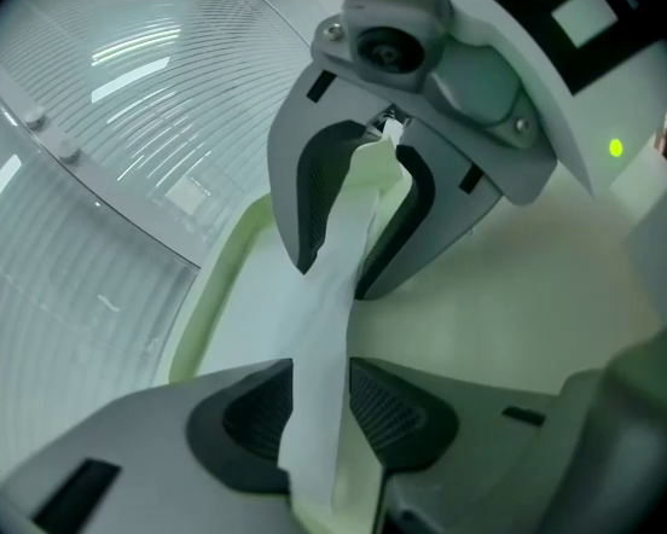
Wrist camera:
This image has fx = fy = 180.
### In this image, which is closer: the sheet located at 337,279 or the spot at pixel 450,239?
the spot at pixel 450,239

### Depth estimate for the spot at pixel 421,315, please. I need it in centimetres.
11 cm

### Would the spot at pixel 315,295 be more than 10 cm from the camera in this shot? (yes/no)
yes

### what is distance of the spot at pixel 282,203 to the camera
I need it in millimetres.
113 mm

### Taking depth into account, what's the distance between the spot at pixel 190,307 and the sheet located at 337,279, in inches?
6 in

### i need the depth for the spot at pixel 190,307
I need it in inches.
6 in

